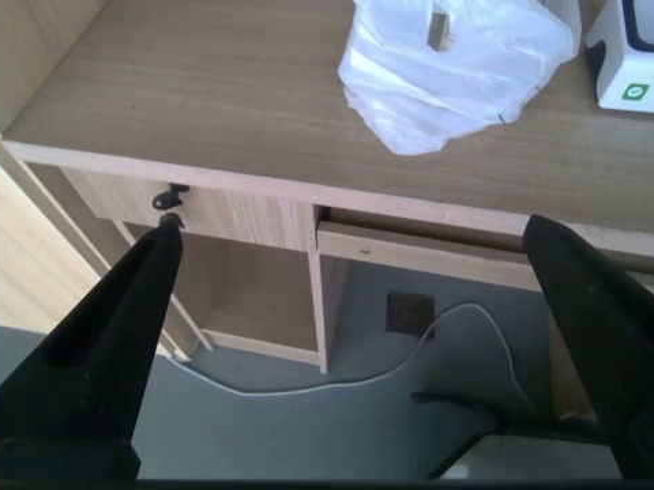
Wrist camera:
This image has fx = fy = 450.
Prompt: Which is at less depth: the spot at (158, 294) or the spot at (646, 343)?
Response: spot at (646, 343)

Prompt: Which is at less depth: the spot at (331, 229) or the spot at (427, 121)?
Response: spot at (427, 121)

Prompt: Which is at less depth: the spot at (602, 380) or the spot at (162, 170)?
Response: spot at (602, 380)

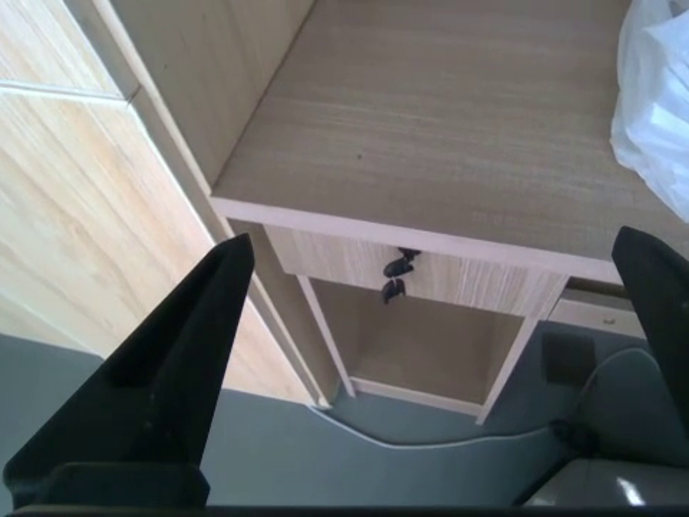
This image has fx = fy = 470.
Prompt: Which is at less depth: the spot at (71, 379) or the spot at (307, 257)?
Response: spot at (307, 257)

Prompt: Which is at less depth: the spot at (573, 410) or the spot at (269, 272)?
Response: spot at (269, 272)

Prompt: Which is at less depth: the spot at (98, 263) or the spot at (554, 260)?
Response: spot at (554, 260)

